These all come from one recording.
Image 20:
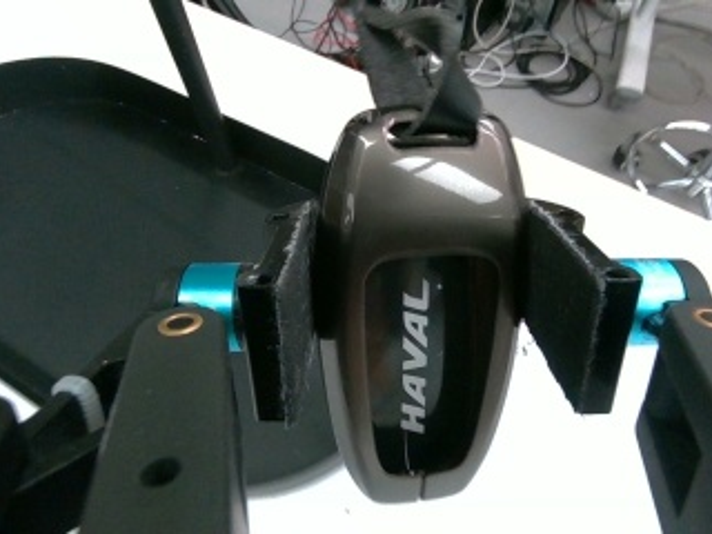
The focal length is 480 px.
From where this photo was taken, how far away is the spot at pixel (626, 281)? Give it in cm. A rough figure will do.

7 cm

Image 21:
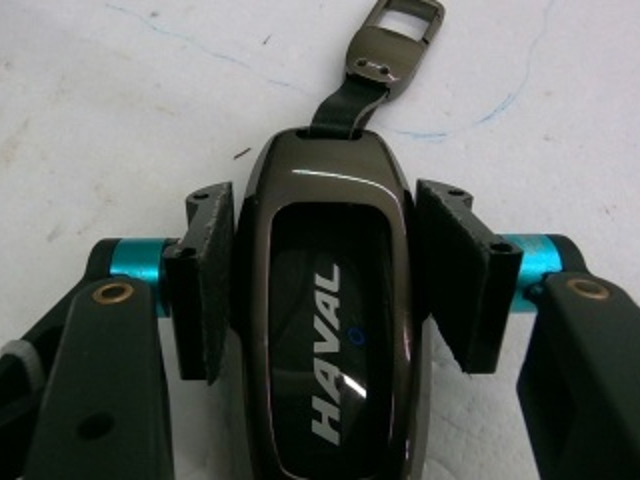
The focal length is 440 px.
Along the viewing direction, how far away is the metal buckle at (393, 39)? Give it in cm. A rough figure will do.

13 cm

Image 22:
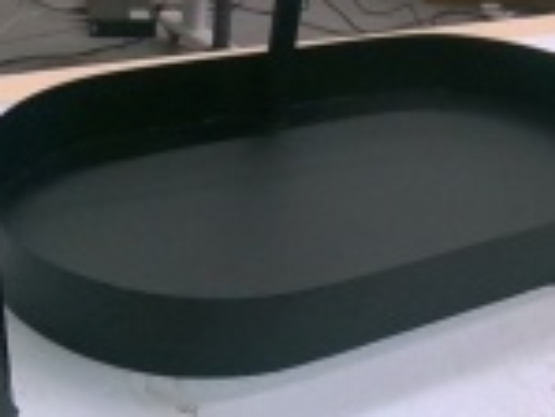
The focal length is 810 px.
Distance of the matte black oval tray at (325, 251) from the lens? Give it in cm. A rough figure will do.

29 cm

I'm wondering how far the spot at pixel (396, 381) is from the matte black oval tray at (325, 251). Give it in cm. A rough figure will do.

7 cm

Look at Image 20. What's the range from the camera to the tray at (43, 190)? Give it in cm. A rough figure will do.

27 cm

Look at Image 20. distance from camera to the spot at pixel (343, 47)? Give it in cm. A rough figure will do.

147 cm

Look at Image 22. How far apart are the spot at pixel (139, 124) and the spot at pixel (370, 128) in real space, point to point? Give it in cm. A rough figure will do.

11 cm

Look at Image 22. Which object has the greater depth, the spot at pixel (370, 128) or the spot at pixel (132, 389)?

the spot at pixel (370, 128)

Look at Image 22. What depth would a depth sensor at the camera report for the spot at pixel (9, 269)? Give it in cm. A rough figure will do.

24 cm

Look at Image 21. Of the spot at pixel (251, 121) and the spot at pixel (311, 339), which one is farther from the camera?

the spot at pixel (251, 121)

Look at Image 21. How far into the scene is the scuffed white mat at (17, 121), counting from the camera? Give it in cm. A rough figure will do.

12 cm

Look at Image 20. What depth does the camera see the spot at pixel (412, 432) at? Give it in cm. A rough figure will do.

12 cm

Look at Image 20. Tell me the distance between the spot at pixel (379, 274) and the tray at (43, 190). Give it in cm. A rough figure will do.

24 cm

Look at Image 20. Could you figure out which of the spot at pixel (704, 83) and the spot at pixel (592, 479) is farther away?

the spot at pixel (704, 83)

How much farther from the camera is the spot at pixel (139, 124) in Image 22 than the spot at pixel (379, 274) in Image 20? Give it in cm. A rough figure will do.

25 cm

